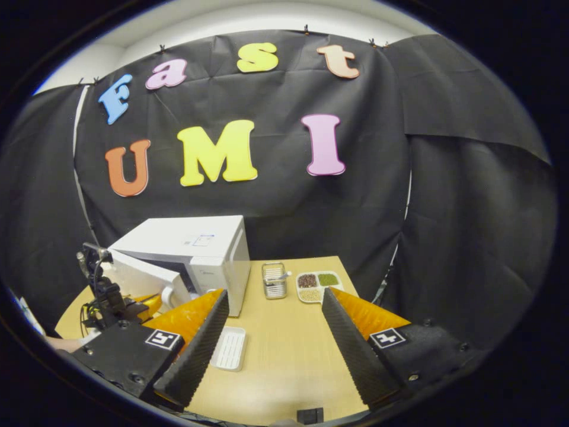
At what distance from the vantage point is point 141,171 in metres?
0.729

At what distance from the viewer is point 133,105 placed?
584 millimetres

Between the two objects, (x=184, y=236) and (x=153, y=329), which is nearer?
(x=153, y=329)

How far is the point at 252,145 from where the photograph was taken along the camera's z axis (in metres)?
0.773

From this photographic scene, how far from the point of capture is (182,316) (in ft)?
0.292

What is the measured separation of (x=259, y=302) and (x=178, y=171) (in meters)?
0.724

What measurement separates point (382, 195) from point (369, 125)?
386mm

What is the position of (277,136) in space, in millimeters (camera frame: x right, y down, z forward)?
(-24, -378, 760)

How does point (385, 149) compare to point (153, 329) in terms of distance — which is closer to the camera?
point (153, 329)

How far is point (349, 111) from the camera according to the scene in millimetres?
707

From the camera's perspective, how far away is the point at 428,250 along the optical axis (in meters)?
0.708

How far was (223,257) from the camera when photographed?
1.387 ft

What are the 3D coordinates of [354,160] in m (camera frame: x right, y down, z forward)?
(0.321, -0.271, 0.793)

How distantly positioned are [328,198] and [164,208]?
0.797 meters

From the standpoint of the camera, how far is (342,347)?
0.084m

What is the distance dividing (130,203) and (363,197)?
1.193m

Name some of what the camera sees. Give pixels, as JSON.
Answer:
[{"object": "table", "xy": [290, 367]}]

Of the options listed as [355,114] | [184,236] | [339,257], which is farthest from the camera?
[339,257]
